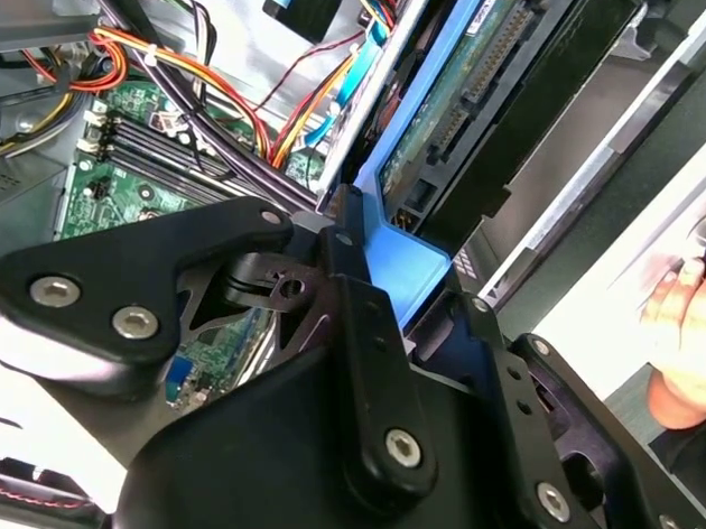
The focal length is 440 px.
Find the depth of the disk at (477, 85).
(a) 12.8 cm
(b) 1.4 cm
(c) 6.2 cm
(d) 3.0 cm
(a) 12.8 cm
How far would I have to move to get from the disk at (477, 85) to the point at (242, 246) in a straight line?
(a) 13.2 cm
(b) 8.4 cm
(b) 8.4 cm
Using depth, how far is the point at (328, 462) from the point at (241, 243)?
(a) 5.1 cm
(b) 2.7 cm
(a) 5.1 cm
need distance the point at (192, 25) to the point at (99, 175)
(a) 6.7 cm
(b) 12.4 cm
(b) 12.4 cm
I need to know which of the point at (328, 462) and the point at (241, 243) is farther from the camera.
(a) the point at (328, 462)
(b) the point at (241, 243)
(b) the point at (241, 243)
Depth reading at the point at (242, 246)?
(a) 9.7 cm
(b) 2.9 cm
(c) 17.8 cm
(d) 5.3 cm
(a) 9.7 cm
